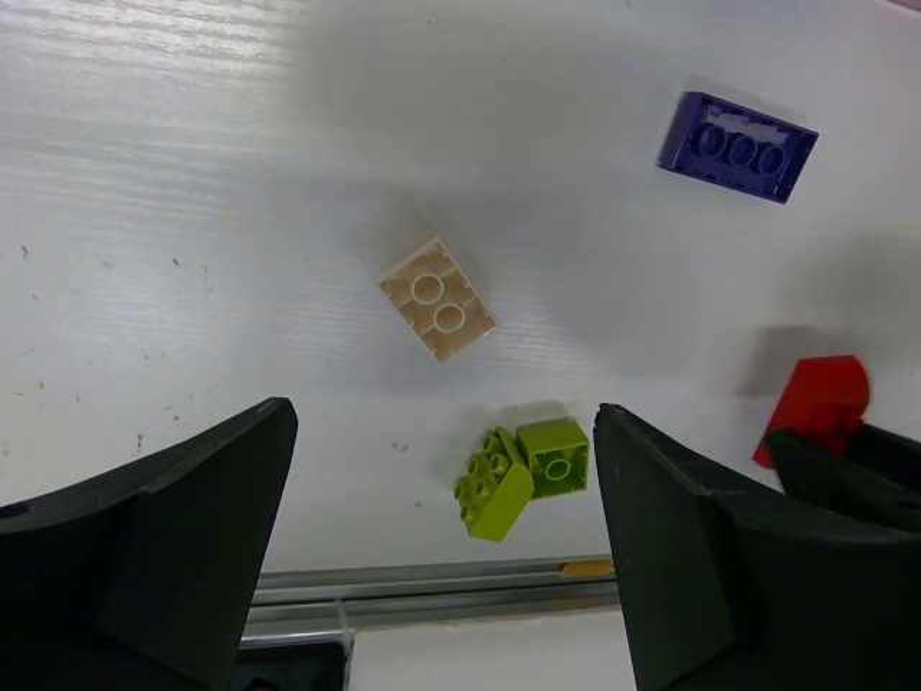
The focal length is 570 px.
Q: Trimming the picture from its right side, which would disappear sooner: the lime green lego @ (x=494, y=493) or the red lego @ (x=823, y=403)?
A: the red lego
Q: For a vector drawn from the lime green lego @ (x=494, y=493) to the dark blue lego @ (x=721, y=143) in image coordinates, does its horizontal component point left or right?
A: right
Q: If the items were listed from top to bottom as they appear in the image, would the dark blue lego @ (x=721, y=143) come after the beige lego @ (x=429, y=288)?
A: no
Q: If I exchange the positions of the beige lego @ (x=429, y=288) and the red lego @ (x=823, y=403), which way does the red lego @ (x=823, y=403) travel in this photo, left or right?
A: left
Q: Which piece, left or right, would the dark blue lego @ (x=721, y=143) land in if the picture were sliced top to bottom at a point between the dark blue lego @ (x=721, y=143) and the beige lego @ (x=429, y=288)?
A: right
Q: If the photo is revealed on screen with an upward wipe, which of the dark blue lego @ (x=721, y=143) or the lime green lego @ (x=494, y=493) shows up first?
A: the lime green lego
